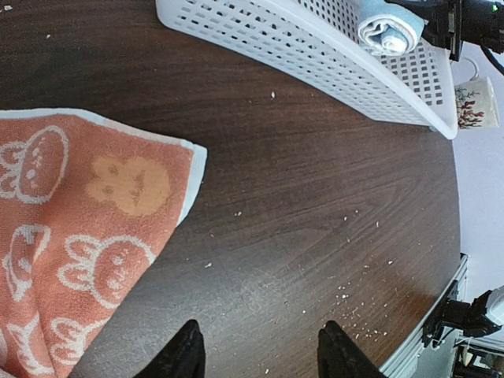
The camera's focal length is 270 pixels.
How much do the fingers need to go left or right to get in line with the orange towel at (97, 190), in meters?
Should be 0.108 meters to the left.
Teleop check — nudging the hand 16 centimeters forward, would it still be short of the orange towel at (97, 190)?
no
